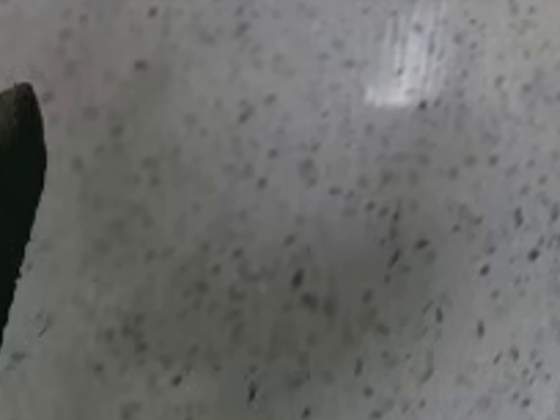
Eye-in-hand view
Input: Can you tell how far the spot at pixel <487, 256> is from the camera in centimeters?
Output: 23.5 cm
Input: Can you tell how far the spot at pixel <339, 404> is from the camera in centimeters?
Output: 23.0 cm
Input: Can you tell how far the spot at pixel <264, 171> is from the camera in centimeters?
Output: 24.5 cm
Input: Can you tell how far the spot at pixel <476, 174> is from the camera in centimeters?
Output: 24.1 cm
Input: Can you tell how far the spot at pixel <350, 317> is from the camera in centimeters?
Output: 23.4 cm
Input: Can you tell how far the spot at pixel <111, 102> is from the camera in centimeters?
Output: 25.2 cm
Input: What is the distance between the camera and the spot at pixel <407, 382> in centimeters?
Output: 23.0 cm
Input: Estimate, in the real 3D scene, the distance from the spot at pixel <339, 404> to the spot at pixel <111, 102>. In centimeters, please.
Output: 10.5 cm
